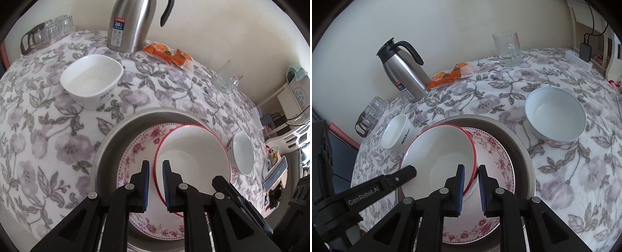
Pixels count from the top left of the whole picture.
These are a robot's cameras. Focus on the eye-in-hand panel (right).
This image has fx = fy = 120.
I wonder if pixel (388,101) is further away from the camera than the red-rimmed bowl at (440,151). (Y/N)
Y
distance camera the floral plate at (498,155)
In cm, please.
Somewhere near 16.2 cm.
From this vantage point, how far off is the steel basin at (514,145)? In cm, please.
Approximately 14.5 cm.
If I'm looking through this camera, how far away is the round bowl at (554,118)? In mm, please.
Depth: 173 mm.
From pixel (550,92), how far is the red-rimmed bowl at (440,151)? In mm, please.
Best guess: 225 mm.
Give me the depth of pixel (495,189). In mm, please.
Somewhere near 84 mm.
